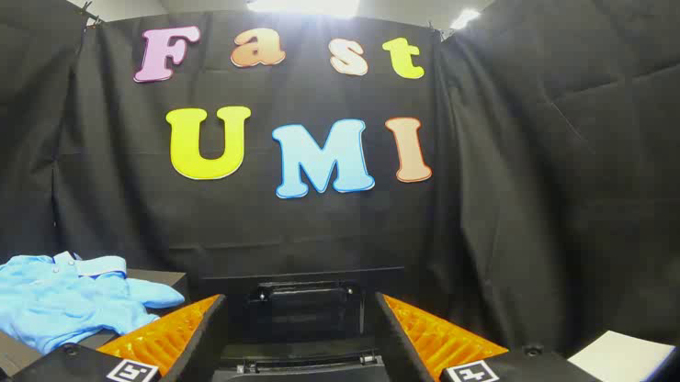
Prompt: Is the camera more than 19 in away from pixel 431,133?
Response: yep

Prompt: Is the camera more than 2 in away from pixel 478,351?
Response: yep

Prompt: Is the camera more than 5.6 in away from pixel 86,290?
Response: yep

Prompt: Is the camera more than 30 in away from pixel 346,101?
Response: yep

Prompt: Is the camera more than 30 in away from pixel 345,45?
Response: yep

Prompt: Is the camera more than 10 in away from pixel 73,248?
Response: yep

